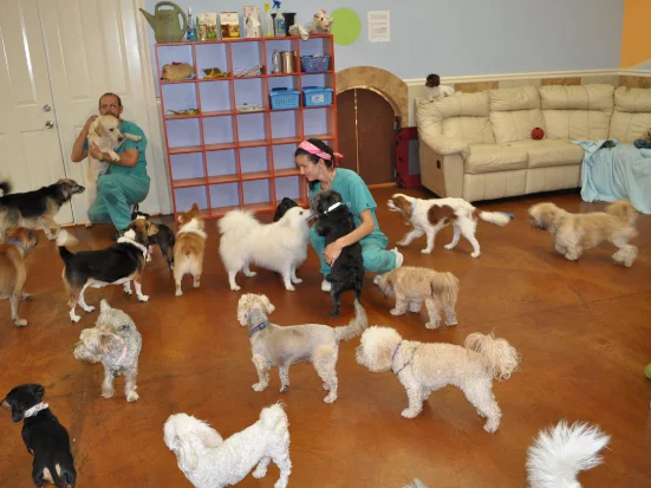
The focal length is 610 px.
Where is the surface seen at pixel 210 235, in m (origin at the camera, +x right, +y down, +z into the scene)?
(-1.12, -0.08, 5.95)

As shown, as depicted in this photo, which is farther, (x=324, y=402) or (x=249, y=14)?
(x=249, y=14)

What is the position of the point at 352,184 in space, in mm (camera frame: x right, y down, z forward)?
(184, -400, 4127)

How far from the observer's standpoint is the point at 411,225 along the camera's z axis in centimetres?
520

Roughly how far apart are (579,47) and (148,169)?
5.48 meters

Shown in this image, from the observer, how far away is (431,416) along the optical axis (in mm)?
2956

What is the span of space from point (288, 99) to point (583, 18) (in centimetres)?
398

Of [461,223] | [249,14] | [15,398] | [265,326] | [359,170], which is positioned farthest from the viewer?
[359,170]

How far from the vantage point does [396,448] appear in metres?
2.74

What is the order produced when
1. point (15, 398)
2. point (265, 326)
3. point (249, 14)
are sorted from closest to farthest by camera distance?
1. point (15, 398)
2. point (265, 326)
3. point (249, 14)

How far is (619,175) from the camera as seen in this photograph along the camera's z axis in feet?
20.7

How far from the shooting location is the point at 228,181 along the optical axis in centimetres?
651

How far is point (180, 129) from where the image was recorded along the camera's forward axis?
656 cm

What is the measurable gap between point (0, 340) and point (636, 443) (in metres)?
3.71

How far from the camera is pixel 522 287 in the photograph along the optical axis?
4.41m

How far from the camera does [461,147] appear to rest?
623 cm

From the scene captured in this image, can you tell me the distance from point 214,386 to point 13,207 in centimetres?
333

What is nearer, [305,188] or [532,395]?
[532,395]

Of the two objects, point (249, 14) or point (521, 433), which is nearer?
point (521, 433)

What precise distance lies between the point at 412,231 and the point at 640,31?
4543 millimetres

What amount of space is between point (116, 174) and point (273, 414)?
404 centimetres

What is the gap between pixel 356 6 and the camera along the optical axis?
6714mm

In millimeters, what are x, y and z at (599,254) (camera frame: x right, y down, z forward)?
(2260, 88, 4995)
